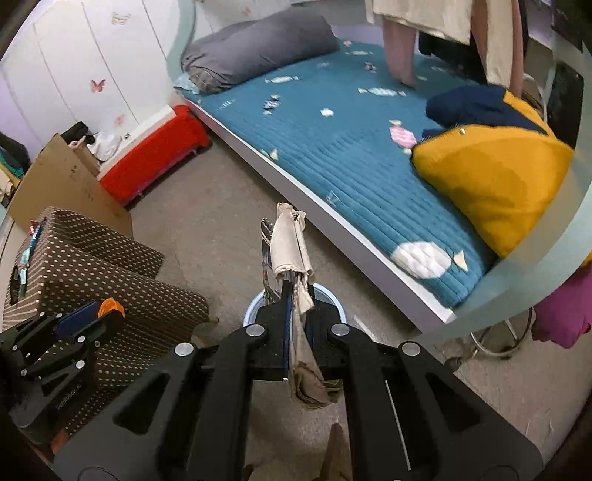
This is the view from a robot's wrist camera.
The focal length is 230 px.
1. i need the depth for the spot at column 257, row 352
7.2 centimeters.
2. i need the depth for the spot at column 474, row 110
36.6 centimeters.
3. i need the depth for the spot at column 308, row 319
8.9 centimeters.
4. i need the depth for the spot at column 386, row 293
46.6 centimeters.
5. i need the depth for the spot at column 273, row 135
63.2 centimeters.
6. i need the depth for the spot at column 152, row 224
117.6 centimeters.
